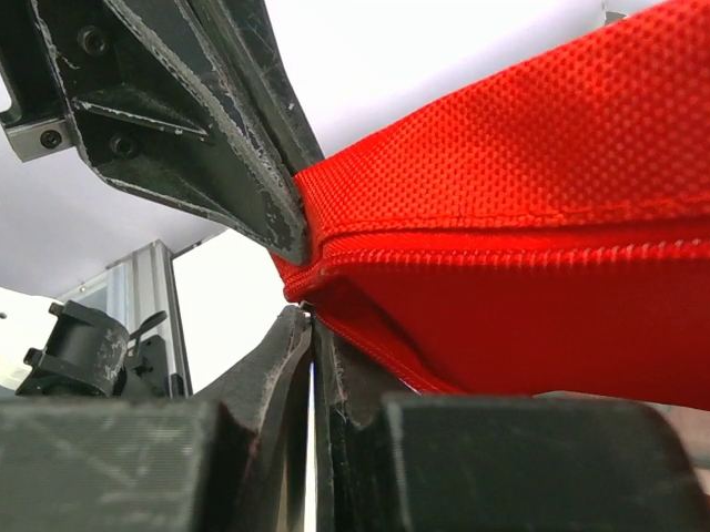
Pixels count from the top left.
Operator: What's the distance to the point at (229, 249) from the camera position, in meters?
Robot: roughly 0.626 meters
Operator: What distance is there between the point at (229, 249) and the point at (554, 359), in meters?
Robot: roughly 0.570 meters
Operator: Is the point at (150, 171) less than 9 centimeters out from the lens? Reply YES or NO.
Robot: NO
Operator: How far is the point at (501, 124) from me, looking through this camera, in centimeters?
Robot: roughly 7.8 centimeters
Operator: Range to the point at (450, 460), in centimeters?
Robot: roughly 3.2 centimeters
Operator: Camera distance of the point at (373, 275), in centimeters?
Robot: roughly 9.1 centimeters
